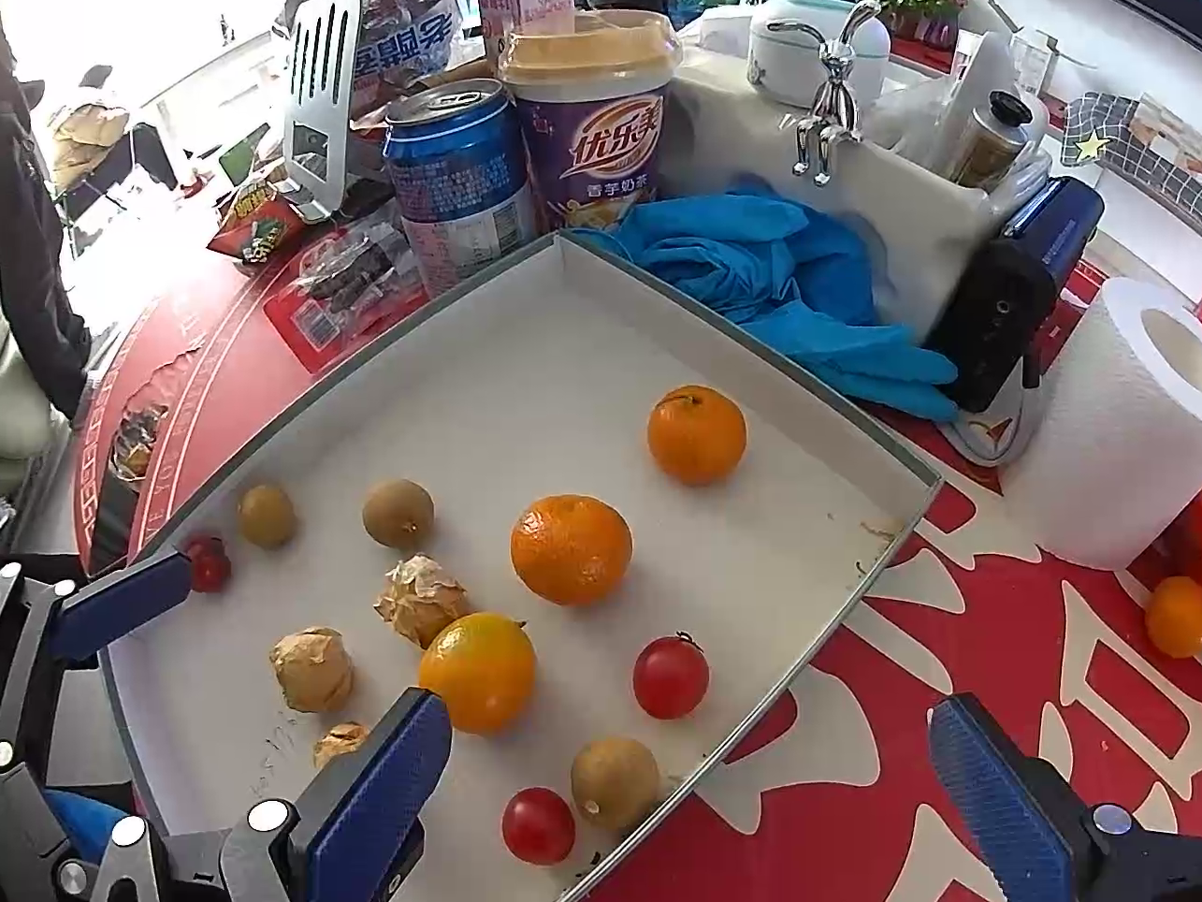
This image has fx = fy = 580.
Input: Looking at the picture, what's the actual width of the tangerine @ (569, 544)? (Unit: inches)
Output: 1.5 in
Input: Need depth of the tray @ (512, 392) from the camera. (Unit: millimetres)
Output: 237 mm
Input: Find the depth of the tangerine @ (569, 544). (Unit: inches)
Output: 6.7 in
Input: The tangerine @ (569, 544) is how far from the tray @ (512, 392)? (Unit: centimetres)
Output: 10.1 cm
